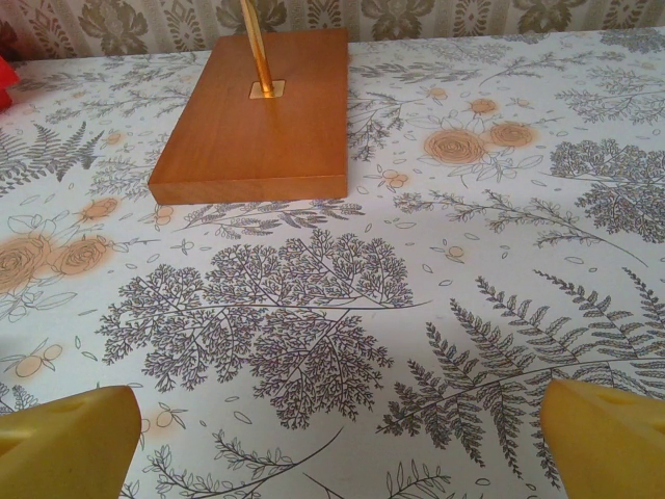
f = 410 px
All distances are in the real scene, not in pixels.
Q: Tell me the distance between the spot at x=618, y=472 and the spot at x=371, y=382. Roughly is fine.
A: Around 0.11 m.
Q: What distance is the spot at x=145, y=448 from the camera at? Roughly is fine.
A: That's 0.16 m.
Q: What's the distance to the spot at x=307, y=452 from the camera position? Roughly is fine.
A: Roughly 0.16 m from the viewpoint.
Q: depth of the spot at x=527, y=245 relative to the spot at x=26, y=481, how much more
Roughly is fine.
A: Approximately 0.15 m.
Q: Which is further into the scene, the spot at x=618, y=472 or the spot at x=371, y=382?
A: The spot at x=371, y=382 is further away.
